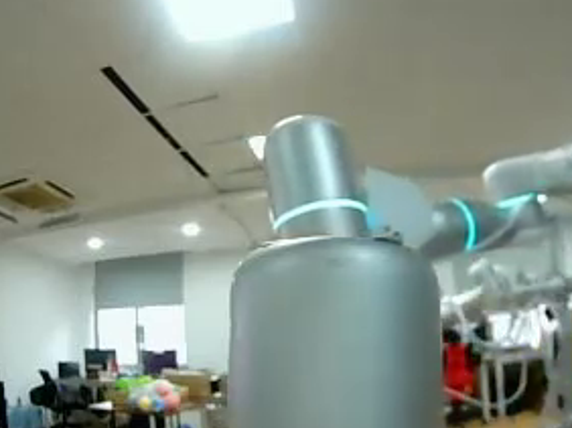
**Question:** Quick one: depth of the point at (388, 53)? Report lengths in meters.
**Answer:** 2.44 m

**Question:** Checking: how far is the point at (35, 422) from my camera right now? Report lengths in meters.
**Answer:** 4.18 m

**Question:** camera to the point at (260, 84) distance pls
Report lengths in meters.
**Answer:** 2.71 m

